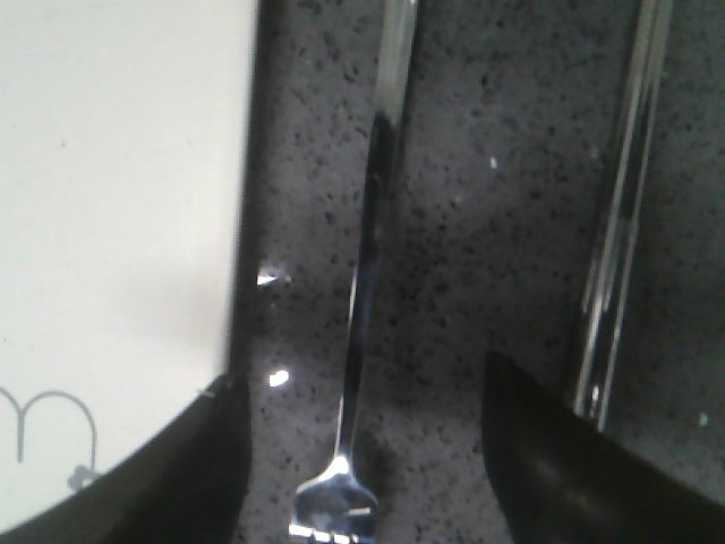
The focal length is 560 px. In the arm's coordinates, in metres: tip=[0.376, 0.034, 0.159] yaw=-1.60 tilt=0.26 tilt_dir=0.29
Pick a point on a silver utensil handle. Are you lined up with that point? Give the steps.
Silver utensil handle: pixel (403, 23)
Spot straight below the gripper: (384, 351)
Error right in the picture ≈ 0.006 m
Error up in the picture ≈ 0.089 m
Picture right, in the arm's axes = (cos(yaw), sin(yaw)) = (cos(-1.60), sin(-1.60)) = (-0.029, -1.000)
Picture up, in the arm's axes = (-sin(yaw), cos(yaw)) = (1.000, -0.029)
Move = error right × picture right + error up × picture up = 0.006 × (-0.029, -1.000) + 0.089 × (1.000, -0.029) = (0.089, -0.009) m
Goal = tip + move = (0.376, 0.034) + (0.089, -0.009) = (0.465, 0.025) m
Length of the move = √(0.089² + (-0.009)²) = 0.089 m
Lined up (within 0.02 m)? 0.089 ≥ 0.02, so no
